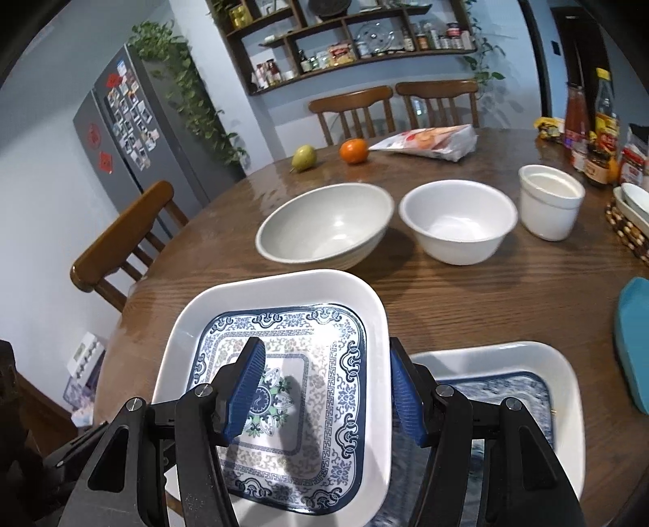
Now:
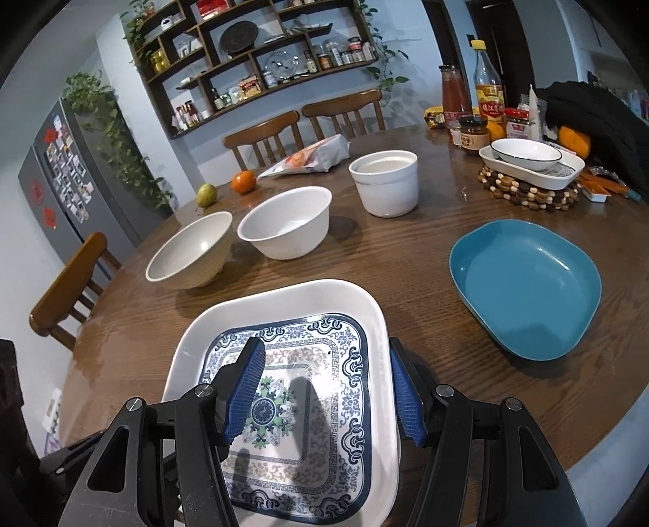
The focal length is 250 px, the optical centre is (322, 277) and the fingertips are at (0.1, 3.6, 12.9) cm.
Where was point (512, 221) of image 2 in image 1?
[646, 281]
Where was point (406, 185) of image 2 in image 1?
[571, 214]
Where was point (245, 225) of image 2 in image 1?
[407, 209]
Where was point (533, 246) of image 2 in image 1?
out of view
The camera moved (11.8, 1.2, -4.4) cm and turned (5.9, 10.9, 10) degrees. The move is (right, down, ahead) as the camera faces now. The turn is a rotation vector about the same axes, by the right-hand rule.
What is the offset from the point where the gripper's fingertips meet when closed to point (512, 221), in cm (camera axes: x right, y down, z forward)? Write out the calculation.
Match in image 1: (646, 281)
Lens distortion: too large to triangulate
Depth ~ 17.9 cm
Right of the camera ~ 17.6 cm
Down from the camera ~ -5.2 cm
Offset = (right, down, depth) - fingertips = (17.6, -5.2, 17.9) - (0.1, 3.6, 12.9) = (17.5, -8.8, 5.0) cm
Between the fingers? no
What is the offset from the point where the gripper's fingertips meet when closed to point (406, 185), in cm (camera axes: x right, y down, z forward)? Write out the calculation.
Match in image 1: (571, 214)
Lens distortion: too large to triangulate
Depth ~ 24.8 cm
Right of the camera ~ 9.1 cm
Down from the camera ~ -9.9 cm
Offset = (right, down, depth) - fingertips = (9.1, -9.9, 24.8) - (0.1, 3.6, 12.9) = (9.0, -13.5, 11.9) cm
Between the fingers? no
